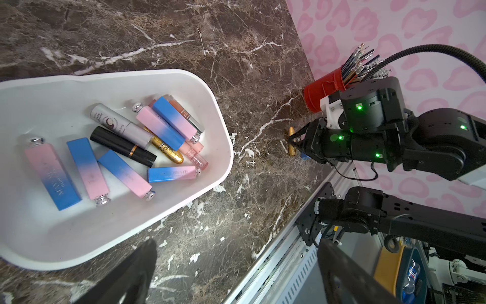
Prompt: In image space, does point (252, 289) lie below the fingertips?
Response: yes

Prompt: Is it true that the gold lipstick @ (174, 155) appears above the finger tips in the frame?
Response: yes

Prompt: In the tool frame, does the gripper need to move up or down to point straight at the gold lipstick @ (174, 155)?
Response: down

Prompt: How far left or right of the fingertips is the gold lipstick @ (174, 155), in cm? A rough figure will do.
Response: left: 10

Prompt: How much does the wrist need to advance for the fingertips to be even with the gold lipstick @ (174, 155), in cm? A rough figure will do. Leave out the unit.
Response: 17

